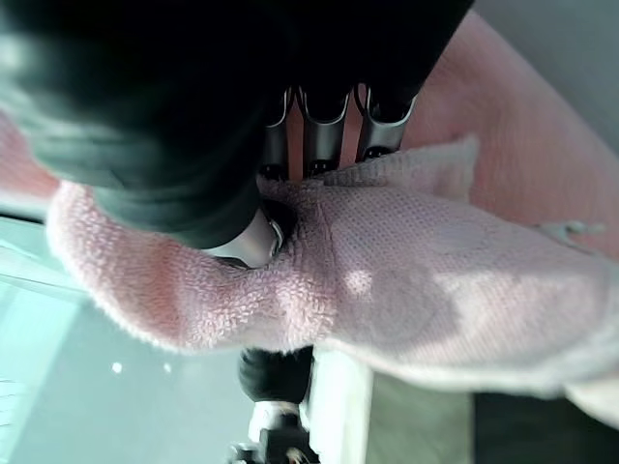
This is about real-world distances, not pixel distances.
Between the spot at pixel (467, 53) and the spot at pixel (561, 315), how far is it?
12.8 cm

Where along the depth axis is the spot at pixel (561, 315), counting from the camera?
11.4 cm

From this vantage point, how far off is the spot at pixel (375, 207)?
10.9 cm

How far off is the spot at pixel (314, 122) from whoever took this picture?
10.6 cm

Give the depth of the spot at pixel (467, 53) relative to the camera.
15.2 cm

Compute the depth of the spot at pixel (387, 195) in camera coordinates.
11.1 cm

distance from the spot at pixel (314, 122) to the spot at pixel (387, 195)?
3.7 cm

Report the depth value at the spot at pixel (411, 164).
12.1 cm

